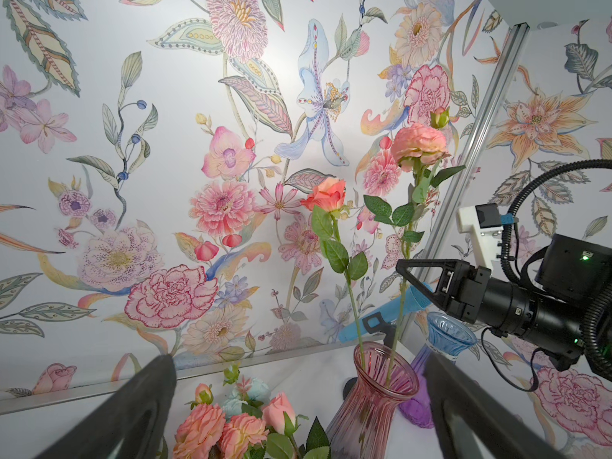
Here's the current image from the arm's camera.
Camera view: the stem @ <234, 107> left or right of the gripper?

left

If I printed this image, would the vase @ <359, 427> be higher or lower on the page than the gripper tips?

lower

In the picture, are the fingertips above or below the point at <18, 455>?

above

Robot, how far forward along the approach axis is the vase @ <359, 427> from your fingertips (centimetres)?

approx. 15.2 centimetres

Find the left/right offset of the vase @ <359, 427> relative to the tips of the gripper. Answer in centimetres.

8.7 centimetres right

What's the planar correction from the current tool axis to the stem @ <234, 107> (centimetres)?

11.5 centimetres left; 5.5 centimetres up

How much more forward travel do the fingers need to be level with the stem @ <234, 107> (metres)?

approx. 0.421 metres

